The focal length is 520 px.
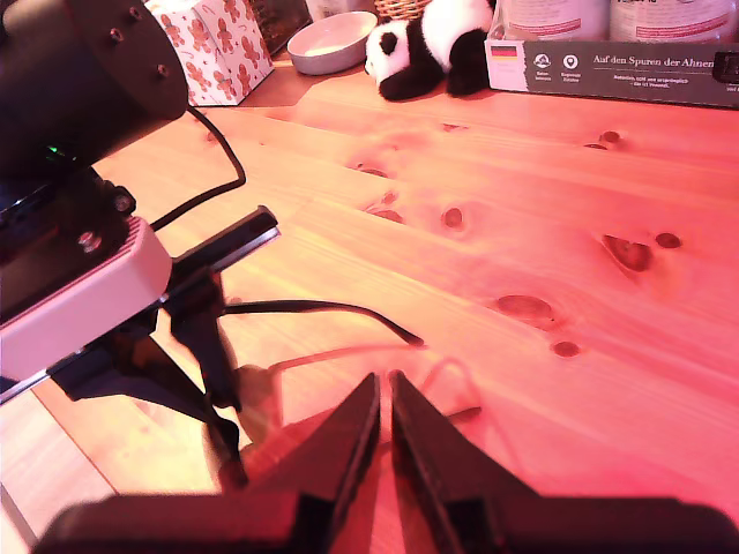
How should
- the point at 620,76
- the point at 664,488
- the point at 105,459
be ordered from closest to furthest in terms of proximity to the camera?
1. the point at 664,488
2. the point at 105,459
3. the point at 620,76

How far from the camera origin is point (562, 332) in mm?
317

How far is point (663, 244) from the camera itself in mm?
344

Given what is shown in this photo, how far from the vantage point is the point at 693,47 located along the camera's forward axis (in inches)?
16.02

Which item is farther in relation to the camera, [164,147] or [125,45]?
[164,147]

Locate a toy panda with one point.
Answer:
[433, 47]

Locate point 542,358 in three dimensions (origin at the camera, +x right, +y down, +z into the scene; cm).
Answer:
(9.7, 4.6, 30.9)

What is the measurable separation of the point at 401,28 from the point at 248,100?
0.229 meters

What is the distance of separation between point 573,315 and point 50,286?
27.5cm

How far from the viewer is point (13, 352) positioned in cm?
17.2

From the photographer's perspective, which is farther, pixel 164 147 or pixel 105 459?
pixel 164 147

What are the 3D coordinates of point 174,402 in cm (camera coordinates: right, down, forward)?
(-11.0, 6.7, 28.6)

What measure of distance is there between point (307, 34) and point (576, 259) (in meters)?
0.539

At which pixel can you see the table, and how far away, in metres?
[520, 231], 0.388 metres

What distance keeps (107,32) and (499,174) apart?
1.064ft

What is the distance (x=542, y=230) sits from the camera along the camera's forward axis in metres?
0.382

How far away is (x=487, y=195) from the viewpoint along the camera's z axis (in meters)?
0.426

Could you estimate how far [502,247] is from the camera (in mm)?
381

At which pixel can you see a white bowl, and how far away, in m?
(329,39), 0.713 m

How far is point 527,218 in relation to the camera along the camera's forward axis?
395 millimetres
